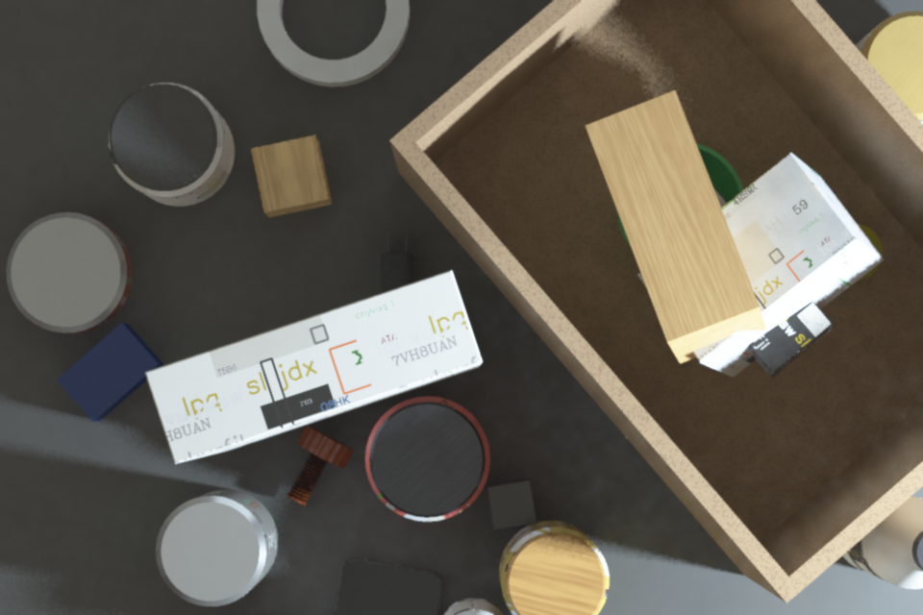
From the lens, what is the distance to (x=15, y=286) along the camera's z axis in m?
1.670

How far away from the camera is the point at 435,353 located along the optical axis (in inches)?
54.01

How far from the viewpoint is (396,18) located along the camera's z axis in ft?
5.538

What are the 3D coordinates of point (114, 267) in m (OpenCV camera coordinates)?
(-0.243, -0.028, 1.671)

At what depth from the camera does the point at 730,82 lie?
170.7cm

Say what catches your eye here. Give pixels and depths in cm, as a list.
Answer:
- jar (553,572): 159.2 cm
- block (110,372): 167.0 cm

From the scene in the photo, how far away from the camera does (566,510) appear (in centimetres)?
170.0

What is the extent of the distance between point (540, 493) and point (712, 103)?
0.306 metres

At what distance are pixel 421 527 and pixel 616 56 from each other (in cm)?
36.5

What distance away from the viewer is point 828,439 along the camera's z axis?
169.8 cm

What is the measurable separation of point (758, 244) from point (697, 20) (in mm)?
240

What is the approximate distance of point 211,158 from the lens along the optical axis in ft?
5.259

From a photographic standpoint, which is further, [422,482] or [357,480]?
[357,480]

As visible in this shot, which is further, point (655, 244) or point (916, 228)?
point (916, 228)

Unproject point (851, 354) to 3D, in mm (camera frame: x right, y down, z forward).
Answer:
(279, 33, 1700)

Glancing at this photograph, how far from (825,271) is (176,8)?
1.684ft

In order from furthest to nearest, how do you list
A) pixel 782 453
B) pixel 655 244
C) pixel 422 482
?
1. pixel 782 453
2. pixel 422 482
3. pixel 655 244

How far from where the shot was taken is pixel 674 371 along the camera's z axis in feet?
5.578
